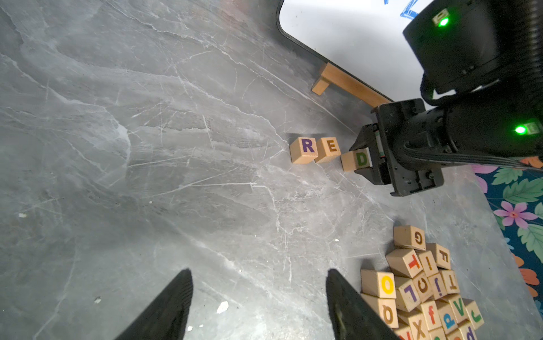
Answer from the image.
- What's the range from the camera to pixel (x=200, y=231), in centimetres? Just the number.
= 22.5
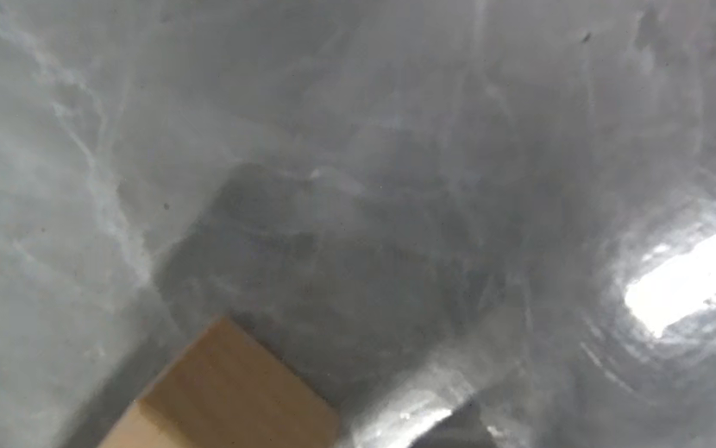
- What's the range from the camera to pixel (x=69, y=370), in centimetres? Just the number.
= 12.1
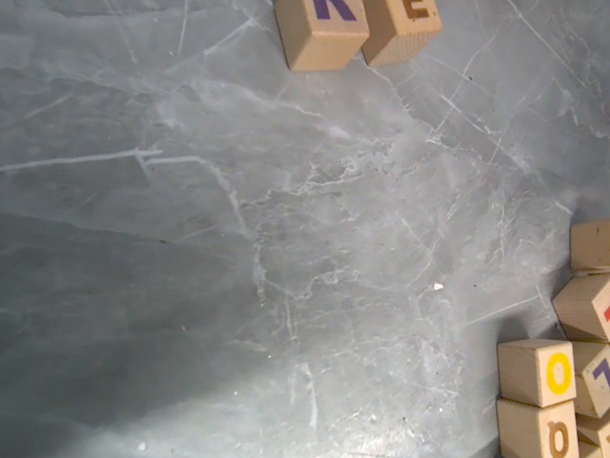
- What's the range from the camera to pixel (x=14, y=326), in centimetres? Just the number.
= 15.1
